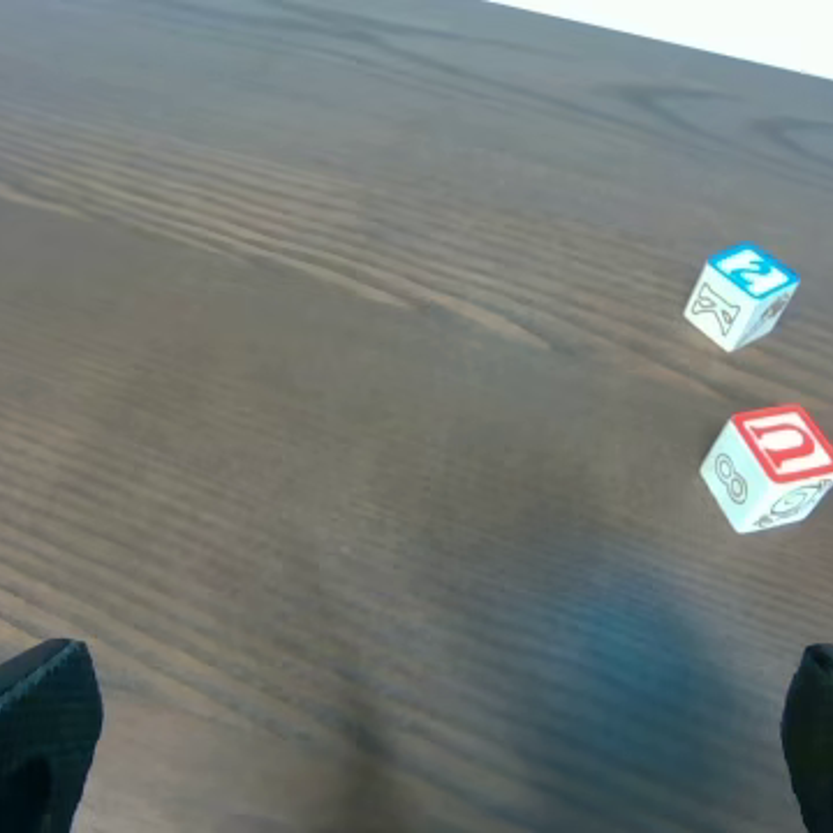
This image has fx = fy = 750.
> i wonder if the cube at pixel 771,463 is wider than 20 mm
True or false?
True
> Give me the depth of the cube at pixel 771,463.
About 245 mm from the camera.
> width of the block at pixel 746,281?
roughly 37 mm
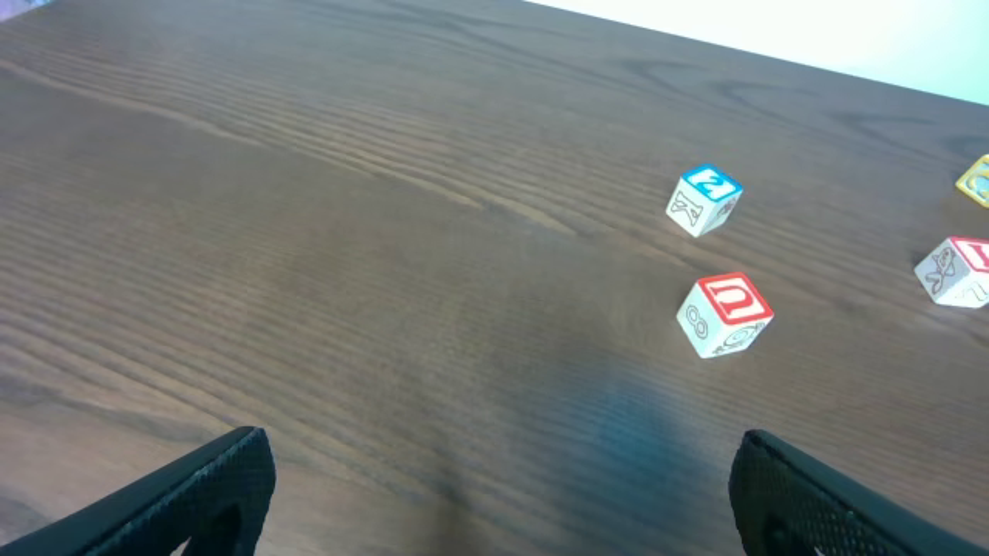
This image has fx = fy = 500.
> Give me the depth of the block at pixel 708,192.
About 307 mm from the camera.
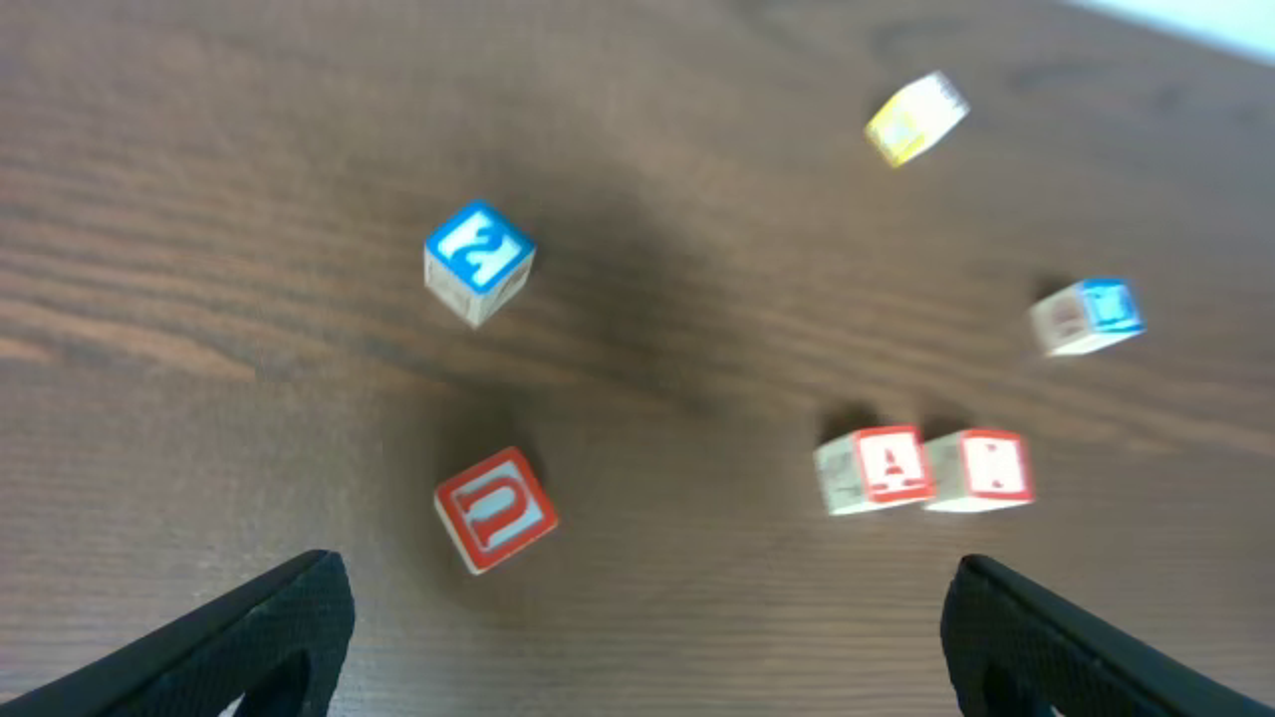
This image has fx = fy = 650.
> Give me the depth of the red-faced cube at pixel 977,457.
About 271 mm from the camera.
